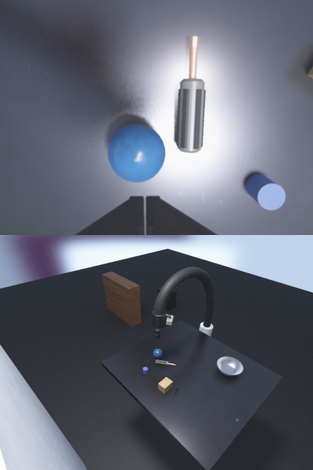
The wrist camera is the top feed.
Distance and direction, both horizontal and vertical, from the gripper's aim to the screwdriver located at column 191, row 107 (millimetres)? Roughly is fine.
Right: 44 mm, then up: 40 mm
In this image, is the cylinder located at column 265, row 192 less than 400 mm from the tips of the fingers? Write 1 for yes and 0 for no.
1
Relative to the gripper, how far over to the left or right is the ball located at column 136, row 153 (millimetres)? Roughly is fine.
Left: 6 mm
